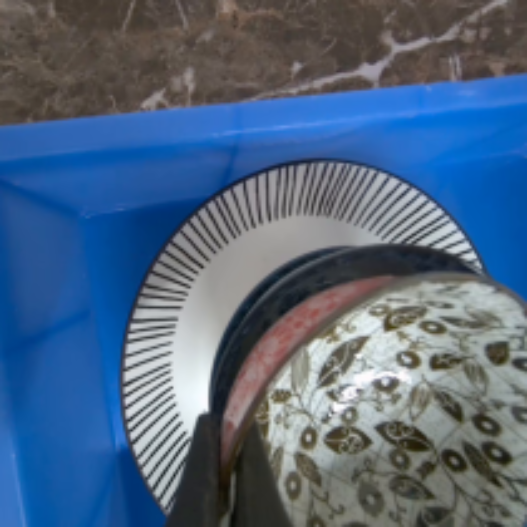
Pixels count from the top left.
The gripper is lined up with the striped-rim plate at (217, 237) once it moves 0.001 meters to the left and 0.029 meters up.
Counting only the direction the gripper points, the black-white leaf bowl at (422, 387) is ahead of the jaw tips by 0.032 meters.
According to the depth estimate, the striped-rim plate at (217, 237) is 0.157 meters from the camera.
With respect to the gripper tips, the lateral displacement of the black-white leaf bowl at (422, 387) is 0.090 meters to the right.
